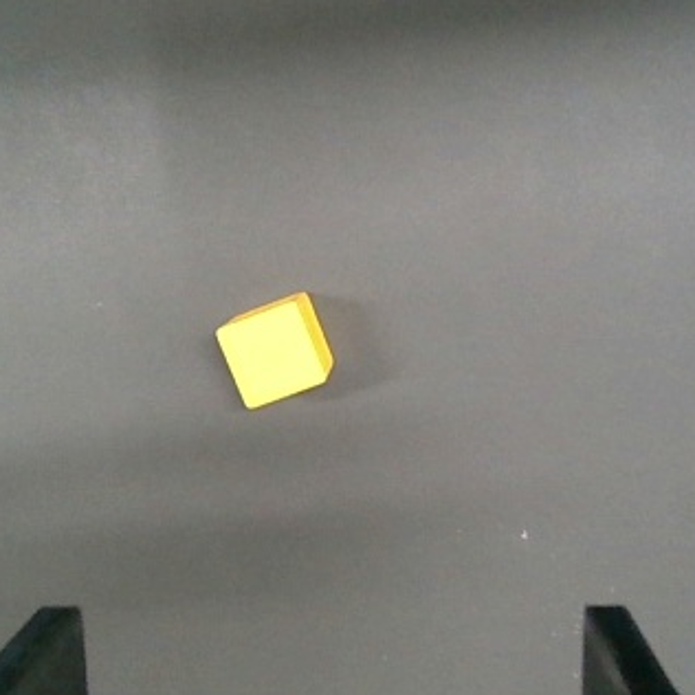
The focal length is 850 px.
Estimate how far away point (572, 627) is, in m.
0.560
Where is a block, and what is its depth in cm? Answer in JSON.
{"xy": [273, 350], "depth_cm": 48.9}
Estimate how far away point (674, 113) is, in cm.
50.4
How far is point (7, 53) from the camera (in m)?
0.519
